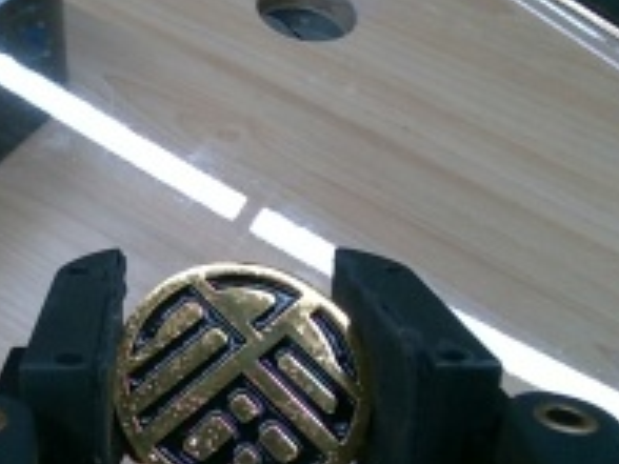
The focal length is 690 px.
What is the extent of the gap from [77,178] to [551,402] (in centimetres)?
21.7

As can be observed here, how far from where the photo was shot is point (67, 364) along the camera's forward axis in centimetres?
6.9

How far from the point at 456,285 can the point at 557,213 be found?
0.205 feet

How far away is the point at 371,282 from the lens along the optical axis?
93 millimetres

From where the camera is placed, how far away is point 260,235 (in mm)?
261

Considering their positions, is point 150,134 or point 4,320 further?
point 150,134

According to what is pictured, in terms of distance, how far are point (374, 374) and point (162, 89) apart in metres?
0.24

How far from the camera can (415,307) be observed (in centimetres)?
8.7

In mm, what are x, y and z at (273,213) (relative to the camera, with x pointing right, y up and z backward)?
(-15, 7, -269)

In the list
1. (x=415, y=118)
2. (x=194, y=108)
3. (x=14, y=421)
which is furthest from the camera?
(x=415, y=118)

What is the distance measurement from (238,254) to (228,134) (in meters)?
0.06

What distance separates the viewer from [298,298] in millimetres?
90

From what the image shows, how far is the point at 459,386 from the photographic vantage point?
76mm

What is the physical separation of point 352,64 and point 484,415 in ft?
0.90

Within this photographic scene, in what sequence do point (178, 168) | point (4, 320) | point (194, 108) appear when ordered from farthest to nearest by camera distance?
point (194, 108)
point (178, 168)
point (4, 320)

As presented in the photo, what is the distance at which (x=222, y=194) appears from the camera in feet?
0.88

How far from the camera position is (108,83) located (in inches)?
11.50

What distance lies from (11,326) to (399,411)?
0.569ft

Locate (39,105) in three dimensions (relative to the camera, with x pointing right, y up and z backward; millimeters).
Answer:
(-108, 52, -264)

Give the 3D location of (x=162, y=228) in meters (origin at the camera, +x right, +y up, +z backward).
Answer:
(-0.055, 0.001, -0.252)

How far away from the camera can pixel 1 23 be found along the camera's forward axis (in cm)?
22.7

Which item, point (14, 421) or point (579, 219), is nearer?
point (14, 421)

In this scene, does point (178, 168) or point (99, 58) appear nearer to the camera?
point (178, 168)
